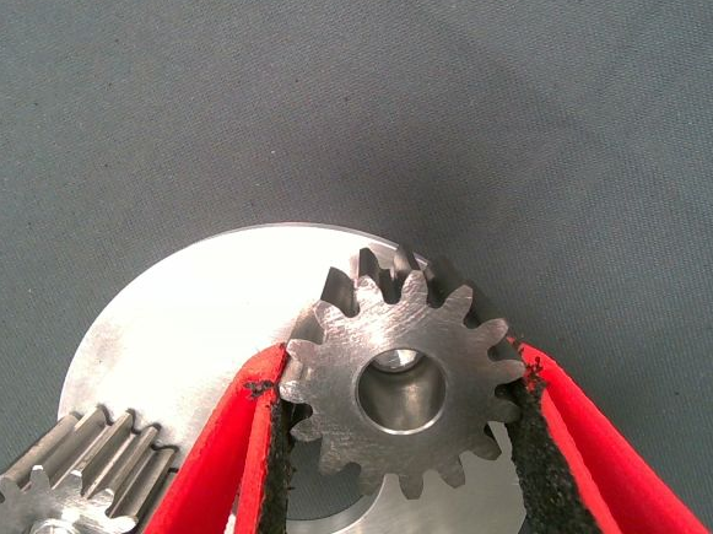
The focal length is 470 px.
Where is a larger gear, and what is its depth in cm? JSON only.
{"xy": [396, 377], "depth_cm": 8.8}
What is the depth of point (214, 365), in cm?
12.5
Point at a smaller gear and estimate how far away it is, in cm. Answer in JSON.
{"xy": [88, 479], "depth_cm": 10.7}
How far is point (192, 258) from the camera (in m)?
0.12
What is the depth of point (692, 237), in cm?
12.7
